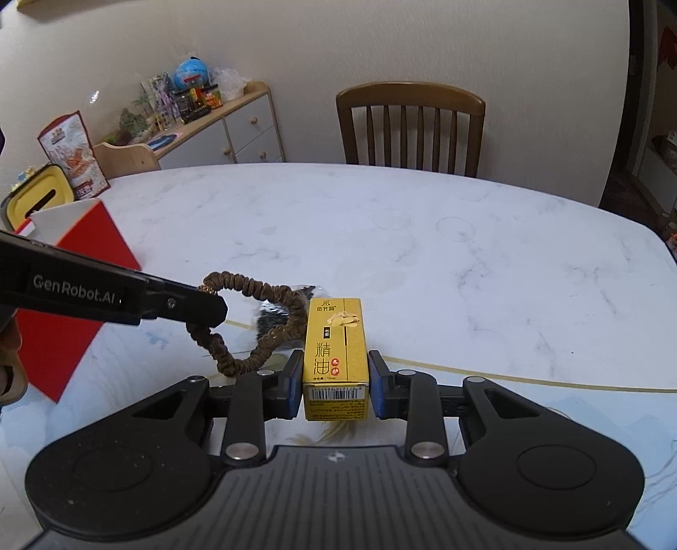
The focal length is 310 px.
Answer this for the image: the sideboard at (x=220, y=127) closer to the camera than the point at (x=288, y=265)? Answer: no
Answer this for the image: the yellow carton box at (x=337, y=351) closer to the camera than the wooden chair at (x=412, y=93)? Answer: yes
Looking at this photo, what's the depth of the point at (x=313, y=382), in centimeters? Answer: 12.2 cm
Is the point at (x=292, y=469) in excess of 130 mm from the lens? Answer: no
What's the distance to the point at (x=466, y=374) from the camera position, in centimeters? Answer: 20.6 cm
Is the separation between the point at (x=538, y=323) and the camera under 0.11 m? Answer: no
